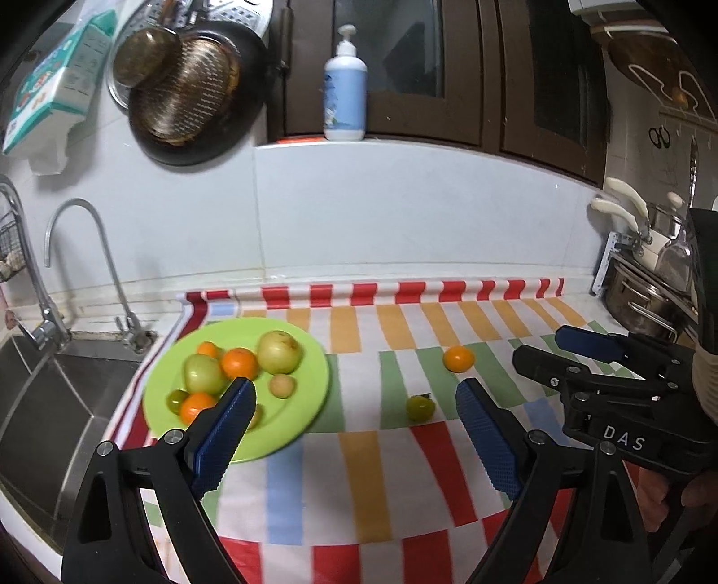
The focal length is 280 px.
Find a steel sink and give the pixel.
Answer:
(54, 404)

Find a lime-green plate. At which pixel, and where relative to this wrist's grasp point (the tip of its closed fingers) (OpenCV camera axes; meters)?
(310,404), offset (-0.044, 0.062, 0.122)

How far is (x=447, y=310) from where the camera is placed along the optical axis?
0.429 metres

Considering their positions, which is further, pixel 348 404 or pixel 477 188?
pixel 477 188

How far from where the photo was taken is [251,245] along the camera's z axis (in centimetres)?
39.3

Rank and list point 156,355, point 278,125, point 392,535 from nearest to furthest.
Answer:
point 392,535
point 156,355
point 278,125

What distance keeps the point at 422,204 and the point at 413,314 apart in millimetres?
169

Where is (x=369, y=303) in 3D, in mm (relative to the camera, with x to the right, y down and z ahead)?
(22, -3, 438)

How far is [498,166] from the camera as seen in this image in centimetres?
35.8

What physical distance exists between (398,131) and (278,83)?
0.213m

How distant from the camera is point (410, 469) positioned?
8.21 inches

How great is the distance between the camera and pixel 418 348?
35.2 centimetres

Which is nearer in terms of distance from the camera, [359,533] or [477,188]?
[359,533]

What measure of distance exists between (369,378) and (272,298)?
0.206 m

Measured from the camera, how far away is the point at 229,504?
16.8cm

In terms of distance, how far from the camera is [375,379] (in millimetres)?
304

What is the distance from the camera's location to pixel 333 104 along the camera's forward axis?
1.002 feet

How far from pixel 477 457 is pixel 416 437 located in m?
0.064

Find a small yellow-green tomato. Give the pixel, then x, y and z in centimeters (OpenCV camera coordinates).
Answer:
(421, 408), at (6.2, 9.8, 24.5)

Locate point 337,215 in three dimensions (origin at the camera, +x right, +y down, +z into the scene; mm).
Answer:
(-27, -130, 384)

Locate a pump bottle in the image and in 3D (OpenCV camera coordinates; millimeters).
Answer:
(344,86), at (-15, -297, 286)
